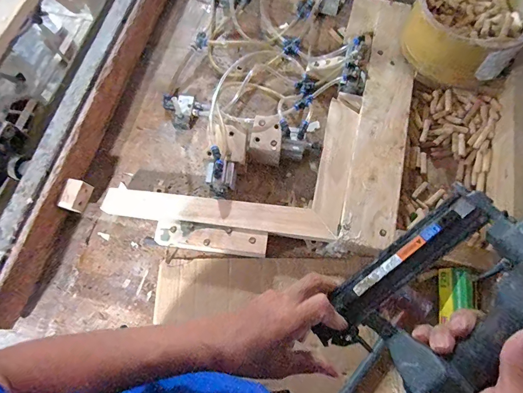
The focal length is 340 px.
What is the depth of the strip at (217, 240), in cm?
63.8
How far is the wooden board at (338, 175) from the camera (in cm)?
68.6
